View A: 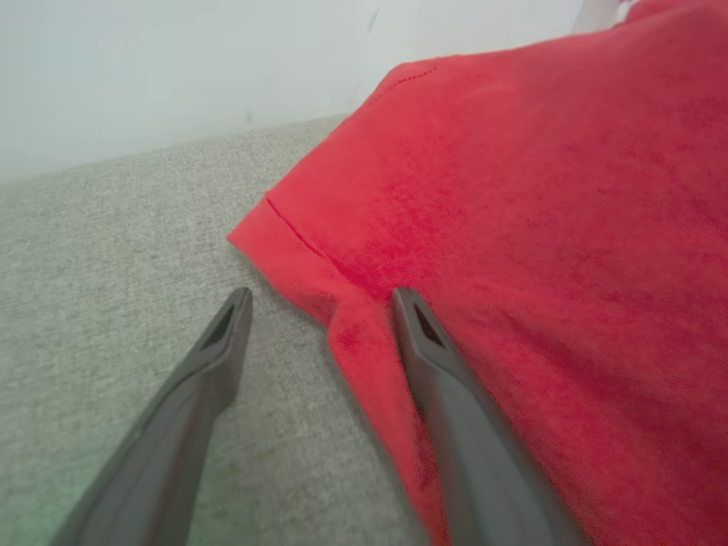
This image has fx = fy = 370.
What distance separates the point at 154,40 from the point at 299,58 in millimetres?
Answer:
107
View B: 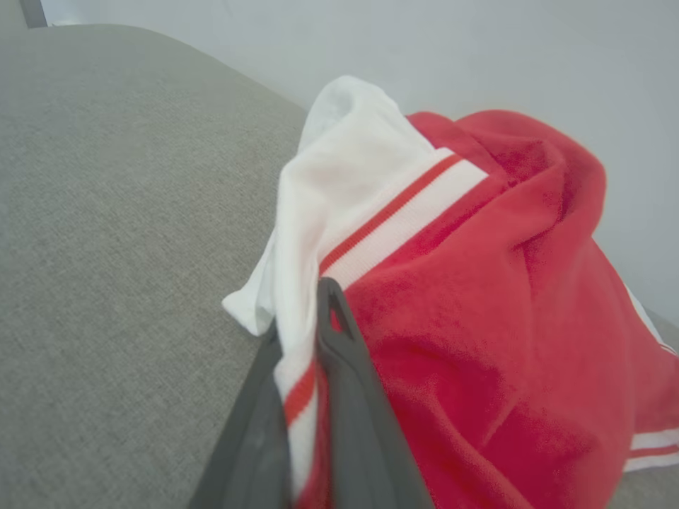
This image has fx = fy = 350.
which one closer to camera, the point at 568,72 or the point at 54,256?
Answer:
point at 54,256
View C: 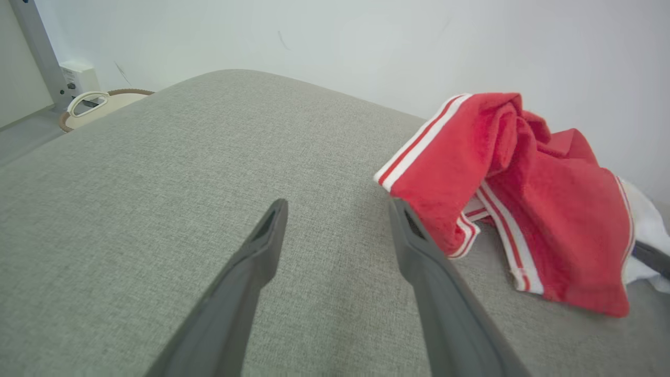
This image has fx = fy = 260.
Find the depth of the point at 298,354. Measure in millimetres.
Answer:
124
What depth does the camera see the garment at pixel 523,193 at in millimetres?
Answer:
155
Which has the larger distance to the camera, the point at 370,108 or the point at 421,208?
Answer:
point at 370,108
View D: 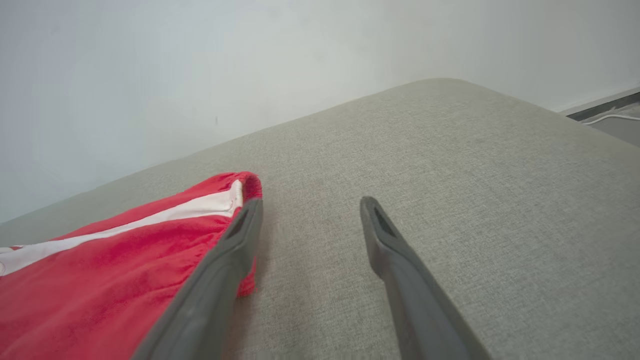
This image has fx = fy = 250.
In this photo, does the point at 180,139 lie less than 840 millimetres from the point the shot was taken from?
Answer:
Yes
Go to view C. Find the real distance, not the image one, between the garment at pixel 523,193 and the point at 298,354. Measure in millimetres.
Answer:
162
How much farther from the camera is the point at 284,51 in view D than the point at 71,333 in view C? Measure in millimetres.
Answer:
344
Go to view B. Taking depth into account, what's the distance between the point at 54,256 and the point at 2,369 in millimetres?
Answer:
43
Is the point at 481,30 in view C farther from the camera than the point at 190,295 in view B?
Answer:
Yes
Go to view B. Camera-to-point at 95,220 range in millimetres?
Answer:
137
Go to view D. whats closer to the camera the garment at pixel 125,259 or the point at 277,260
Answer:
point at 277,260
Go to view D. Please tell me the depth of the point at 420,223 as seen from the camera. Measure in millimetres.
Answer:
180
